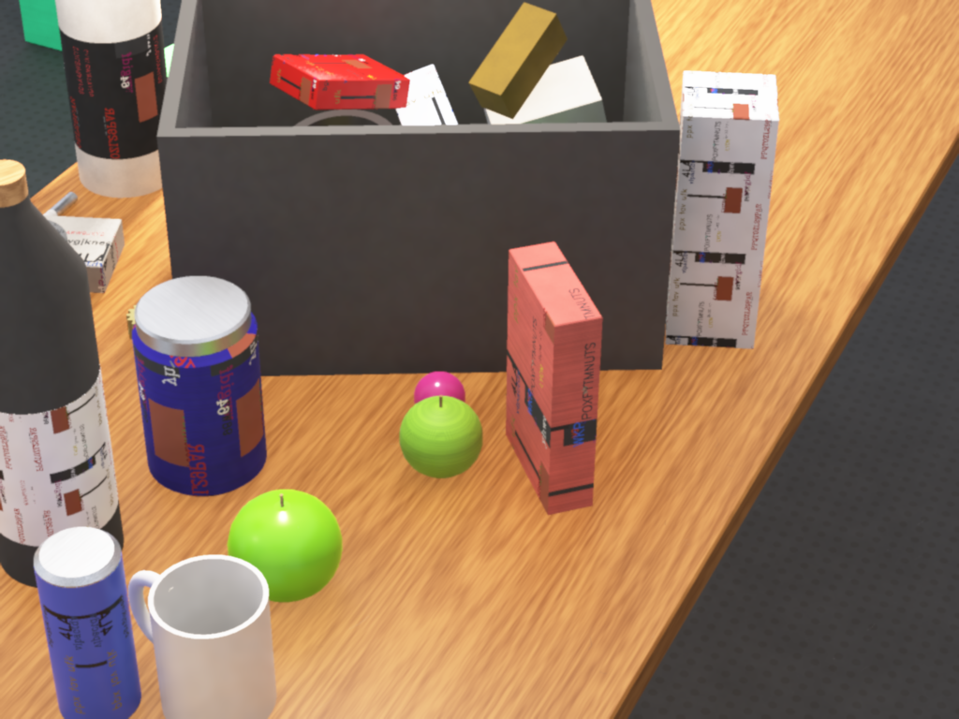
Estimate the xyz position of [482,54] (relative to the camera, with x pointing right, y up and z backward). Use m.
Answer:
(0.003, 0.258, -1.680)

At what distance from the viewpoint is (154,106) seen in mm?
1737

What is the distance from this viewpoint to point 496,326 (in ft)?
5.069

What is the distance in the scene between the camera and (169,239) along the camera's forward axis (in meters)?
1.486

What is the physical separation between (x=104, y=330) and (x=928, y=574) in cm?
116.8

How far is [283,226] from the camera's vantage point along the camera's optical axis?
4.862 ft

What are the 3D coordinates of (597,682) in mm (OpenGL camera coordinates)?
(78, -213, -1305)

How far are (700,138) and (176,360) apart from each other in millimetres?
426

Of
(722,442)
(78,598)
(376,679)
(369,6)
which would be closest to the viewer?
(78,598)

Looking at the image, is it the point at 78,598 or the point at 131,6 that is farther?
the point at 131,6

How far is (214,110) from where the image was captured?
170.3 centimetres

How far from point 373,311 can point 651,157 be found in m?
0.248

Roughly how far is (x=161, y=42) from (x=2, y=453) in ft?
1.771

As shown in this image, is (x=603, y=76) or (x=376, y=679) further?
(x=603, y=76)

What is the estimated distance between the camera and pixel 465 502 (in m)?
1.448

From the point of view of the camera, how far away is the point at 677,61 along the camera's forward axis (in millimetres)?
1982

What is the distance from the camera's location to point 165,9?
3.523m
